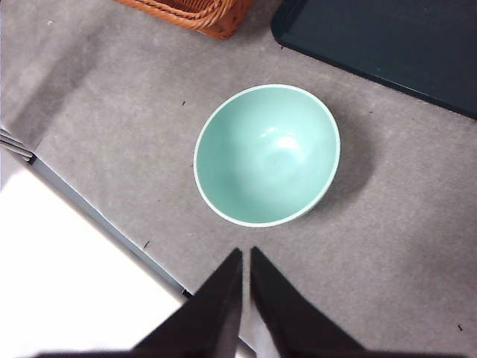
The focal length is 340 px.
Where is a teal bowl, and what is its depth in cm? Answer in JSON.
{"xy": [267, 152], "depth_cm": 32.1}
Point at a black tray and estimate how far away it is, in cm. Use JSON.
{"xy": [414, 46], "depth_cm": 30.3}
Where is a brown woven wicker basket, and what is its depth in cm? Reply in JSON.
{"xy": [216, 18], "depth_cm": 32.2}
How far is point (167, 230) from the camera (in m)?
0.34
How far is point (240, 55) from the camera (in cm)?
37.0
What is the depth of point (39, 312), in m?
0.36
